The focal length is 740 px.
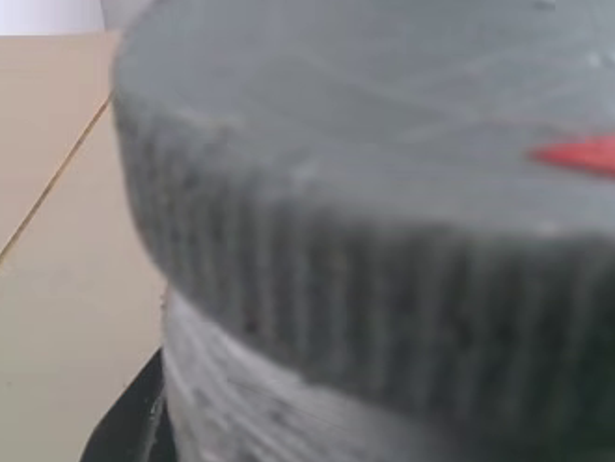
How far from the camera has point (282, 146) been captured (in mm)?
50

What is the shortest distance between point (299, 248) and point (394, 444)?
0.058 ft

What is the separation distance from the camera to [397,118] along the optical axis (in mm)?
53

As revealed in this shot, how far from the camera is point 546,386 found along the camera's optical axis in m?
0.048

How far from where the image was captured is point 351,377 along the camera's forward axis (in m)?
0.053

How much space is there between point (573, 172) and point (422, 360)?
1.6 centimetres

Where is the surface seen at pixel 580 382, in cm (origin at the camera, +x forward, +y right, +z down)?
(4.7, 1.8, 1.0)

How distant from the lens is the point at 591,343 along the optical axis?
0.149 feet

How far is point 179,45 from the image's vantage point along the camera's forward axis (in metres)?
0.062

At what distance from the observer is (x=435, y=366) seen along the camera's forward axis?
0.162 feet

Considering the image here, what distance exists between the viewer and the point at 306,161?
0.049m

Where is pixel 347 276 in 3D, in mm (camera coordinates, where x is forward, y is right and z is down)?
(48, 3, 3)

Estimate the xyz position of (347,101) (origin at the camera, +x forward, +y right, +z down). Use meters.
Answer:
(0.055, 0.003, -0.010)

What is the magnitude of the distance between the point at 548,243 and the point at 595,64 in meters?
0.022

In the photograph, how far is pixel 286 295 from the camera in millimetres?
51
